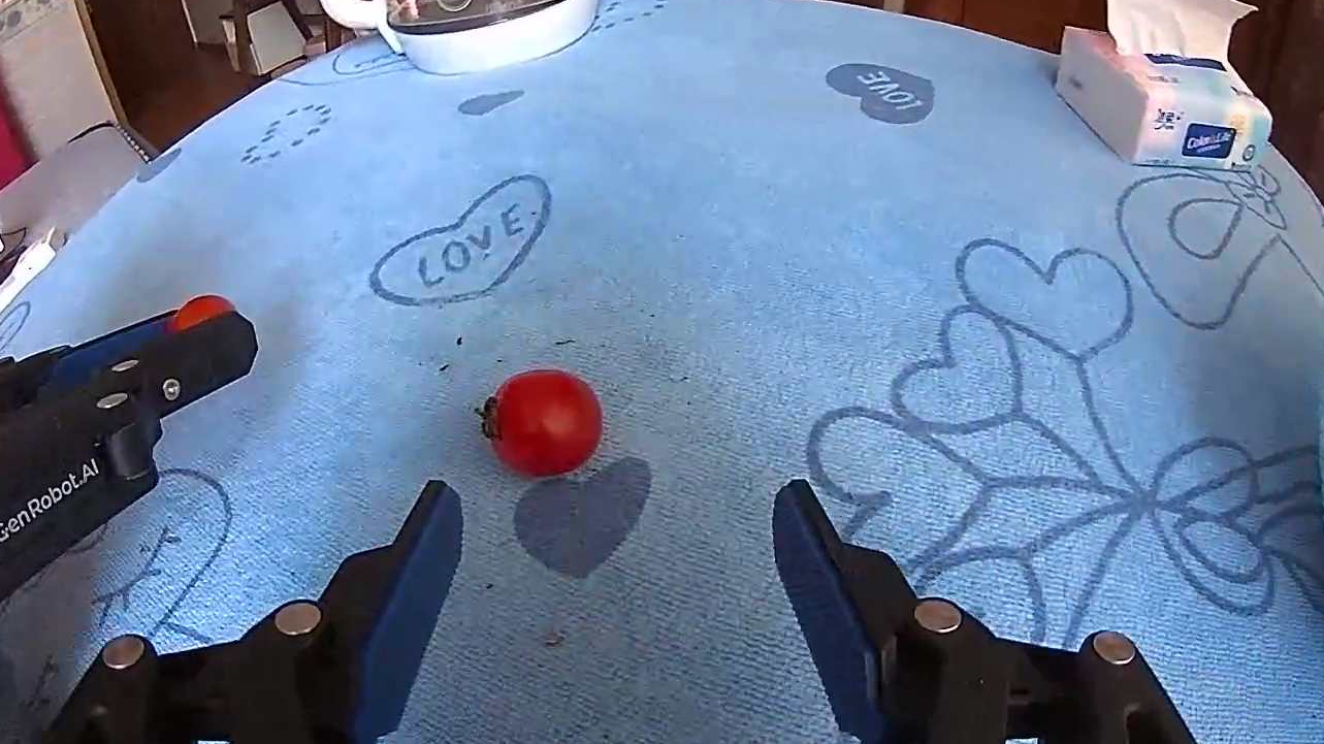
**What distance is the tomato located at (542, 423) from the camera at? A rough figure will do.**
16 centimetres

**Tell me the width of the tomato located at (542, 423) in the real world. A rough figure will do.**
3 centimetres

